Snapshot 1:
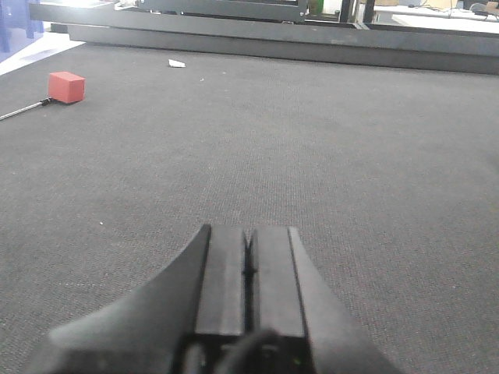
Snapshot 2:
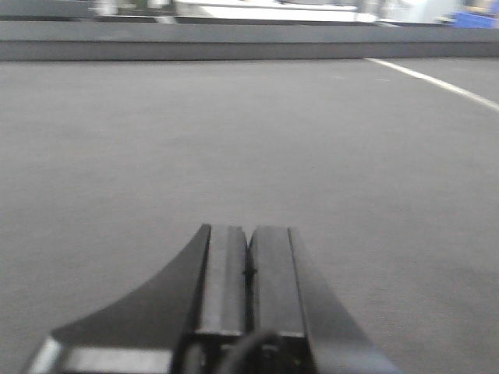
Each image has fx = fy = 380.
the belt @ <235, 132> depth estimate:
54 centimeters
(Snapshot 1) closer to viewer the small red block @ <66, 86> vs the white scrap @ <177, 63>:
the small red block
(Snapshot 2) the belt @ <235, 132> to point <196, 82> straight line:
28 centimeters
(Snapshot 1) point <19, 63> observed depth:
76 centimeters
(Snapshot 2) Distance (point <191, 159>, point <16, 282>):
22 centimeters
